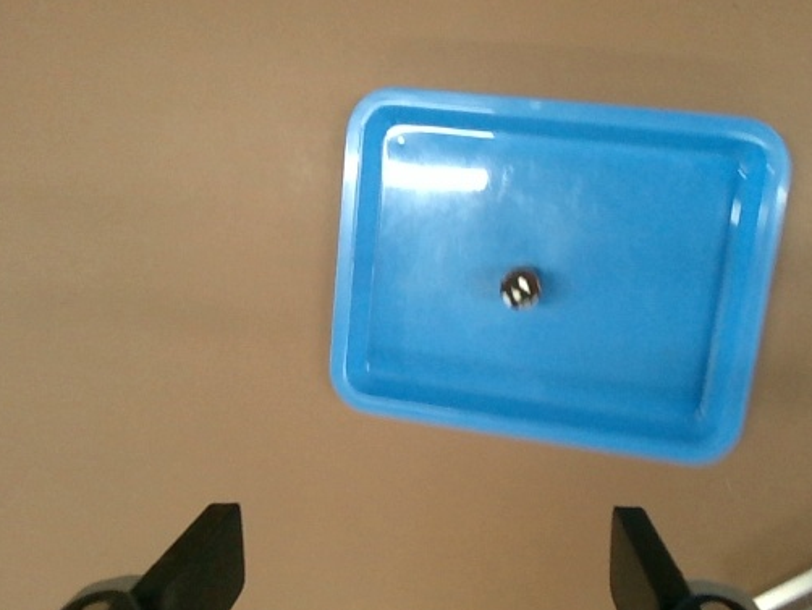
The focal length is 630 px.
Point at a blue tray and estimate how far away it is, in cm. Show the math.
Position in the image: (642, 212)
Edge pixels: (339, 255), (765, 294)
Size in the image = sqrt((765 - 339)**2 + (294 - 255)**2) = 428 px
Real size ~ 33.5 cm
Distance from the camera = focal length * real size / size in the image = 630 * 33.5 / 428 = 49.3 cm
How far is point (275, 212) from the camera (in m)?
0.544
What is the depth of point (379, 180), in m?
0.522
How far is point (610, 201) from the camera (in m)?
0.501
